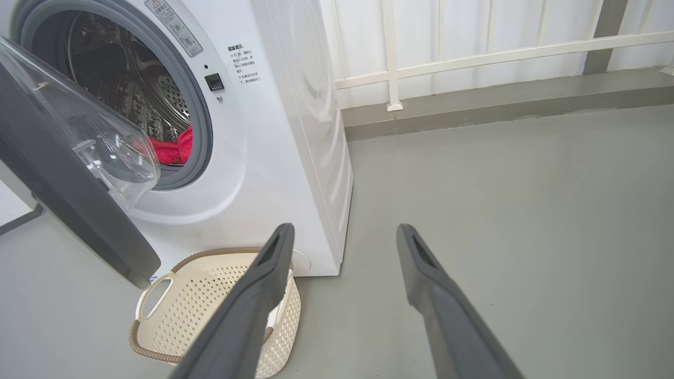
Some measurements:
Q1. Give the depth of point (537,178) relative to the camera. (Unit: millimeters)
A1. 767 mm.

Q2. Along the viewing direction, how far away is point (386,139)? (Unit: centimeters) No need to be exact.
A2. 122 cm.

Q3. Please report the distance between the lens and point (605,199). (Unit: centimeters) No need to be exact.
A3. 65 cm.

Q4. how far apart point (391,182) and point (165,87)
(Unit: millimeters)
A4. 769 mm.

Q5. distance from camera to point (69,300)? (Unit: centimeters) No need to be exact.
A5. 80 cm.

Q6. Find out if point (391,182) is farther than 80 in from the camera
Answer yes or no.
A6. No.

